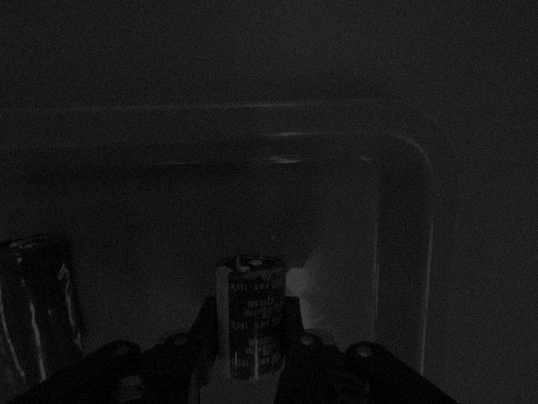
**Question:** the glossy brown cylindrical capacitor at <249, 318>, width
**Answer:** Close to 2.7 centimetres.

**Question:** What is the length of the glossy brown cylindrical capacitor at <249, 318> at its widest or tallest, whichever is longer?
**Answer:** Somewhere around 5.2 centimetres.

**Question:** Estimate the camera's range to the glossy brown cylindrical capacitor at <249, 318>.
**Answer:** The depth is 12.8 centimetres.

